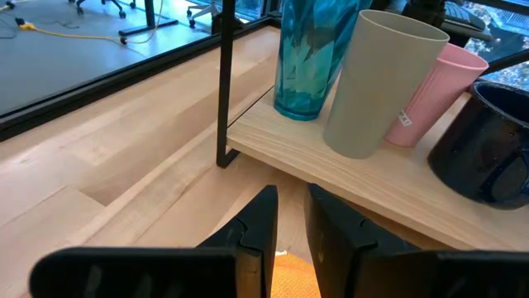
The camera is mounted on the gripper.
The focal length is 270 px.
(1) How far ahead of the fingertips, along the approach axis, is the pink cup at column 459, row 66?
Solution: 6.1in
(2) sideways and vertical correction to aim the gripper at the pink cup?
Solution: right by 6.4in / up by 1.8in
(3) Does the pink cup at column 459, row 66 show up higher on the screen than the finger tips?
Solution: yes
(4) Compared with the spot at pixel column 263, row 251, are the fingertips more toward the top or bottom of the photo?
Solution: top
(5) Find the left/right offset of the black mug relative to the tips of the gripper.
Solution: right by 7.3in
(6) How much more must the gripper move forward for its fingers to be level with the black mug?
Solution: 5.3in
